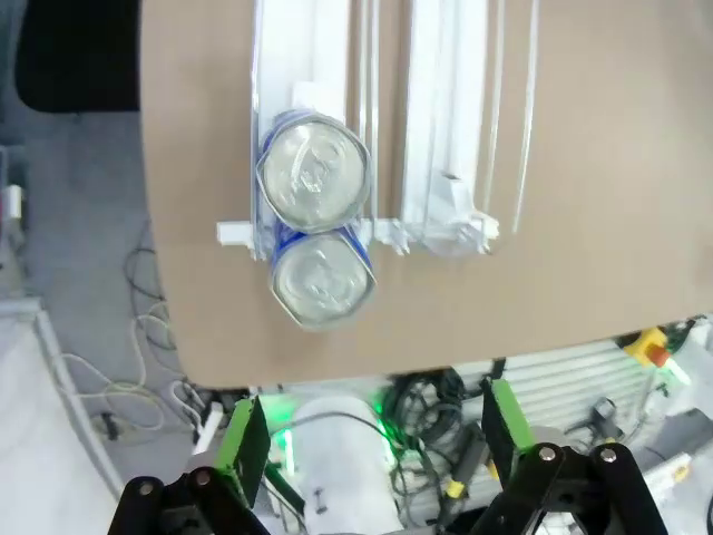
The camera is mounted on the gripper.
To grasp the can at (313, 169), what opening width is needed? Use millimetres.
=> Roughly 54 millimetres.
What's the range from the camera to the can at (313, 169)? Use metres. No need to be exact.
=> Roughly 0.18 metres.
